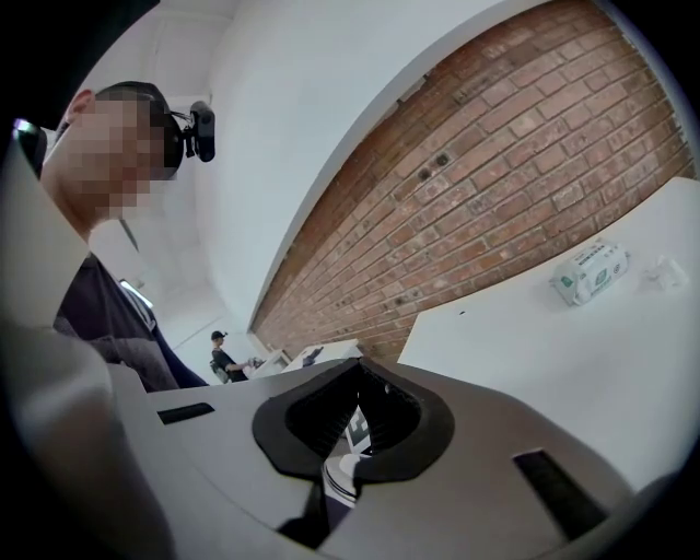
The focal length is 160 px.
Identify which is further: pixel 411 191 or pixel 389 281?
pixel 389 281

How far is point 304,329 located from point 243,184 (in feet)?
4.068

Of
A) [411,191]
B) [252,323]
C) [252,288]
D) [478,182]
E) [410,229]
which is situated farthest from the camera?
[252,323]

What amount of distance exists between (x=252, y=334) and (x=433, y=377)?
4.255 metres

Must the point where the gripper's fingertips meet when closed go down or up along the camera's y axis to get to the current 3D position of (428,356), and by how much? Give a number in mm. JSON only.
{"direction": "down", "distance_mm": 166}

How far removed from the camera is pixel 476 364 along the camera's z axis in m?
0.290

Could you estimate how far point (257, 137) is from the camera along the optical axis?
531 mm

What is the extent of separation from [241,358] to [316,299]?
11.256 feet

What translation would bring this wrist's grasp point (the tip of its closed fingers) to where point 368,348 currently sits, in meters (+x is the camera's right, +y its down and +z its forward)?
(0.074, 0.405, 0.928)

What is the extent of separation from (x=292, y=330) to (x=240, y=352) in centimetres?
261.3

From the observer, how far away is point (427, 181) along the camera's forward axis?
0.446 m

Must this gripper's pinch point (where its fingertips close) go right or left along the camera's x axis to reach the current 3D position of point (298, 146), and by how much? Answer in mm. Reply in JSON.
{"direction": "left", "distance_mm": 200}

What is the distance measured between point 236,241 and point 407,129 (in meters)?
1.345

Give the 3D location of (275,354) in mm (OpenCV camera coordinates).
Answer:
(-1328, 1229, 2359)

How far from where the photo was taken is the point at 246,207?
821 millimetres

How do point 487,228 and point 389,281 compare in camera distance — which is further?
point 389,281

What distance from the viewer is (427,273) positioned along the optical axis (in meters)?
0.592

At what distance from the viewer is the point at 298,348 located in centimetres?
187.3

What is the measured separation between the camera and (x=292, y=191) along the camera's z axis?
0.580 m

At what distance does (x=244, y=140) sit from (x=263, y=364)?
2888mm

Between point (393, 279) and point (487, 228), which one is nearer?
point (487, 228)

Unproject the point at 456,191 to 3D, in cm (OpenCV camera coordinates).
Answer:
(29.2, -25.7, 41.6)

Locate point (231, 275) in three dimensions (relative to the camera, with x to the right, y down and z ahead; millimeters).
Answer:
(-1504, -41, 1690)

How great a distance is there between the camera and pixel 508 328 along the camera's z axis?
11.63 inches

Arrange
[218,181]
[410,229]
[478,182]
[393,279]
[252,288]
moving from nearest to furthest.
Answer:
[478,182]
[410,229]
[393,279]
[218,181]
[252,288]

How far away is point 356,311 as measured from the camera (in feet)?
3.010

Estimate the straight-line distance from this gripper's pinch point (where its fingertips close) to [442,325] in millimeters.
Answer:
490
